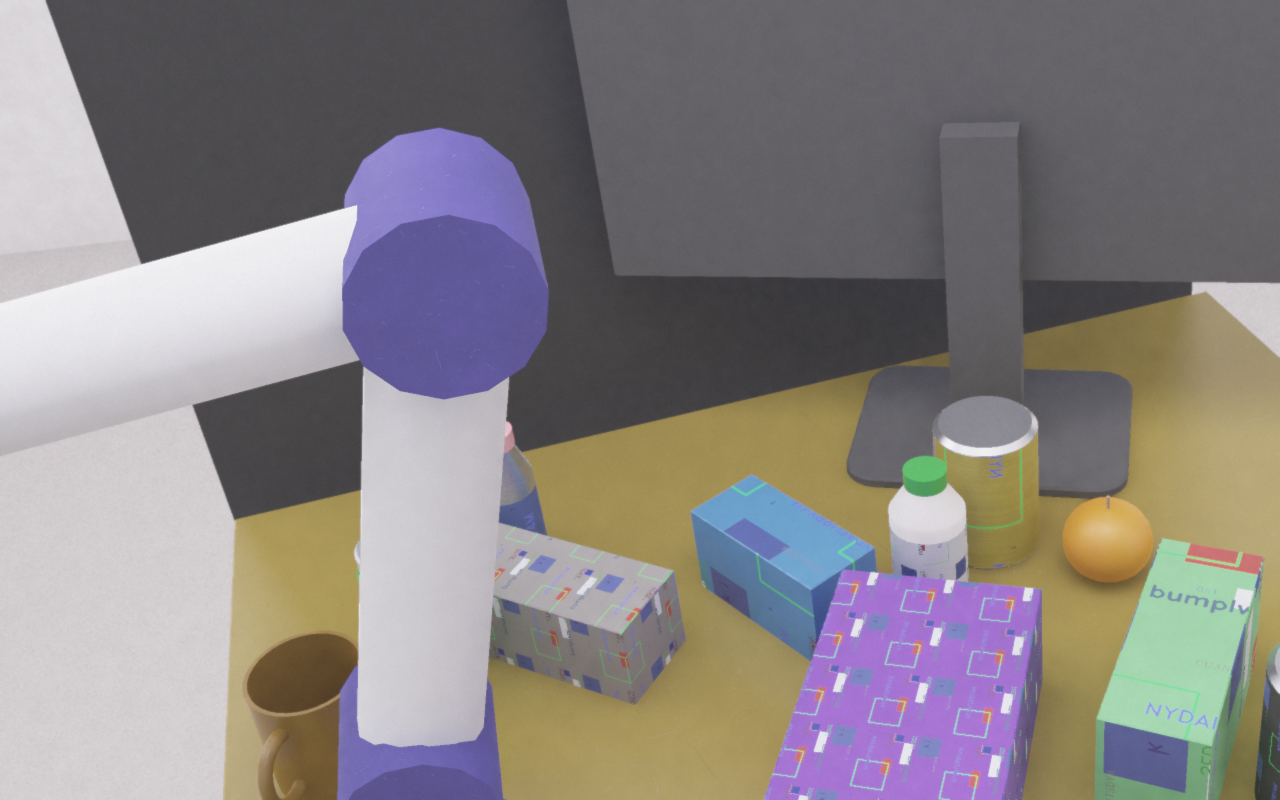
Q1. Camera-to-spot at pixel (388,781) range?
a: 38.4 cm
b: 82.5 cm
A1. b

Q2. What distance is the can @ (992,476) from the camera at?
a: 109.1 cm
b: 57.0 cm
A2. a

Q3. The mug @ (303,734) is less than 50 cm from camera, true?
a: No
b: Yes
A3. a

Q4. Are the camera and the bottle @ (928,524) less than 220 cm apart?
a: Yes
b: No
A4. a

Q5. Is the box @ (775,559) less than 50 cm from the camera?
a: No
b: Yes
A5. a

